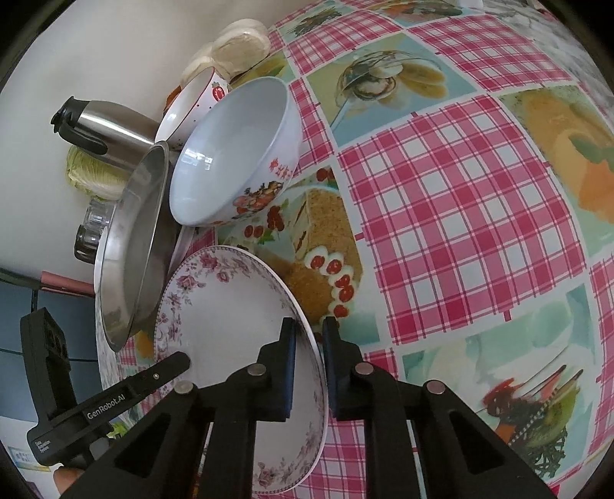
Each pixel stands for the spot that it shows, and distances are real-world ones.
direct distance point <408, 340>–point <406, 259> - 4.2 cm.
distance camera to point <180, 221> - 13.3 cm.
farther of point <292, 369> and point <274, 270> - Point <274, 270>.
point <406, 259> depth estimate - 11.4 cm.
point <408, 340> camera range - 10.6 cm.
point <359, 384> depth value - 7.2 cm.
